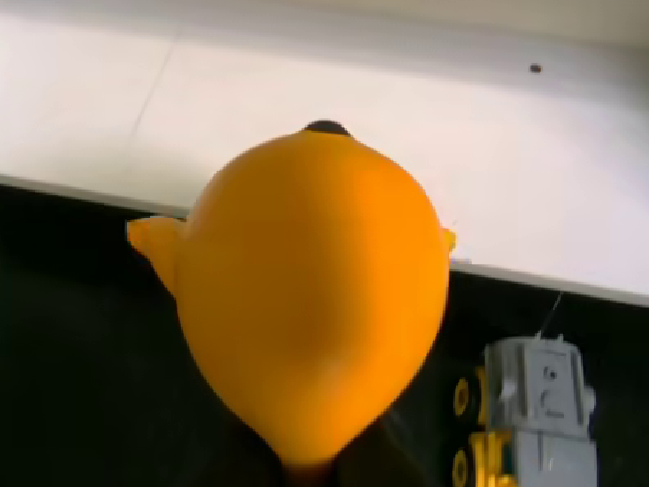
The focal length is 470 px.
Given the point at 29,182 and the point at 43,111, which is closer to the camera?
the point at 29,182

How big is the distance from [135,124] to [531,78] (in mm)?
266

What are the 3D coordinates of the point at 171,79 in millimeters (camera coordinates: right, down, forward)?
(-105, -112, 311)

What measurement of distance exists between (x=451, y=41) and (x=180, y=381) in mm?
304

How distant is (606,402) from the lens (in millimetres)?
322

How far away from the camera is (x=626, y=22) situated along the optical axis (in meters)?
0.333

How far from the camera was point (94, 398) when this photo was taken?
293mm

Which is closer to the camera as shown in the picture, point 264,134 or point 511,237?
point 511,237

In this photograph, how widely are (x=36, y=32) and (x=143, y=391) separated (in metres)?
0.275

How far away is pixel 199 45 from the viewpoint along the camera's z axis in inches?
12.96

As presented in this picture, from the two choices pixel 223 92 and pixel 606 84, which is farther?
pixel 606 84

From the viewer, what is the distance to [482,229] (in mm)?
268

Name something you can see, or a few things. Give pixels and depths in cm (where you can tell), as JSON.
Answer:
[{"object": "orange toy", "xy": [314, 298]}, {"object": "shelf", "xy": [258, 117], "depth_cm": 29.9}]

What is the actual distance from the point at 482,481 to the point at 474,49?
27.8cm

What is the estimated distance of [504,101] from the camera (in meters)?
0.318

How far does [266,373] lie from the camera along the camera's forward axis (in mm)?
70

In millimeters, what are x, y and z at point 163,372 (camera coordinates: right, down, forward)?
(-110, 88, 306)

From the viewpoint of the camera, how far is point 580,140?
1.003 ft
